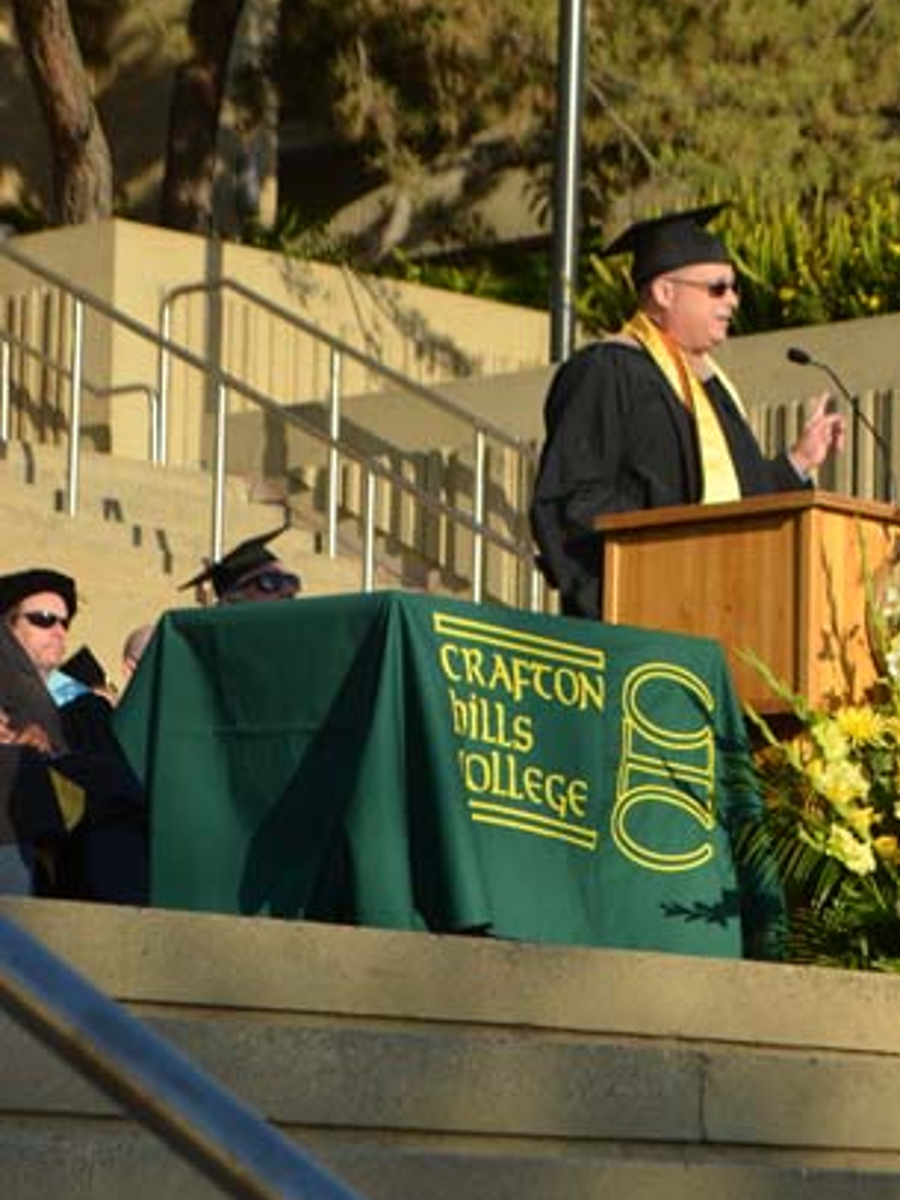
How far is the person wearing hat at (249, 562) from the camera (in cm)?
1189.8
